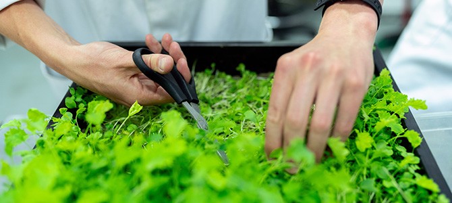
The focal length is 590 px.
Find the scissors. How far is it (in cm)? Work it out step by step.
Location: (177, 90)
Edges: (140, 48), (228, 164)
Apparent span = sqrt((228 - 140)^2 + (164 - 48)^2) = 146 px
Actual span ≈ 15.7 cm
Depth = focal length * actual span / apparent span = 590 * 15.7 / 146 = 63.4 cm
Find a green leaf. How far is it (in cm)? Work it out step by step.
Location: (98, 111)
Edges: (88, 122), (108, 100)
Apparent span = sqrt((108 - 88)^2 + (122 - 100)^2) = 30 px
Actual span ≈ 2.7 cm
Depth = focal length * actual span / apparent span = 590 * 2.7 / 30 = 53.1 cm
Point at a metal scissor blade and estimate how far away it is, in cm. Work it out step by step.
Location: (204, 126)
Edges: (187, 101), (228, 164)
Apparent span = sqrt((228 - 187)^2 + (164 - 101)^2) = 75 px
Actual span ≈ 8.0 cm
Depth = focal length * actual span / apparent span = 590 * 8.0 / 75 = 62.9 cm
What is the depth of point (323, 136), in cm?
52.4
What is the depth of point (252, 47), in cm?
77.2
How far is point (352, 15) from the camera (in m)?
0.605
